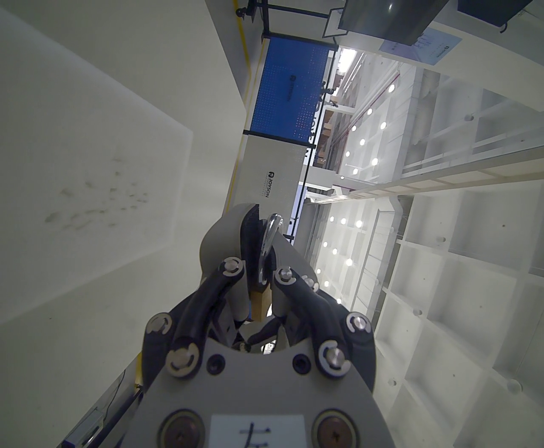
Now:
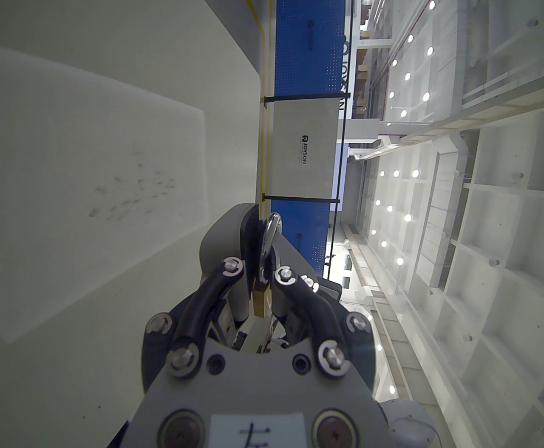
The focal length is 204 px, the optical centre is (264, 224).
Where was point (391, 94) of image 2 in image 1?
[347, 153]
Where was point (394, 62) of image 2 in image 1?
[354, 127]
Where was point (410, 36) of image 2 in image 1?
[370, 110]
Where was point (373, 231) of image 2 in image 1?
[318, 270]
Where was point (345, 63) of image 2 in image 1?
[315, 118]
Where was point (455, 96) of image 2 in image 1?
[397, 165]
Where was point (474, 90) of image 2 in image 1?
[413, 163]
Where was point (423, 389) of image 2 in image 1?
hidden
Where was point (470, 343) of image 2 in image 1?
[394, 387]
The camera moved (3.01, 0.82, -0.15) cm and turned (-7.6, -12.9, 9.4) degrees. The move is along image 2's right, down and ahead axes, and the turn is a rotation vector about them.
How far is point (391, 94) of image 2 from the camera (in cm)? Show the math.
In image 1: (347, 153)
Lens distortion: too large to triangulate
Estimated depth ≈ 553.7 cm
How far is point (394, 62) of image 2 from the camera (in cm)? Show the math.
In image 1: (354, 127)
Lens distortion: too large to triangulate
Estimated depth ≈ 533.0 cm
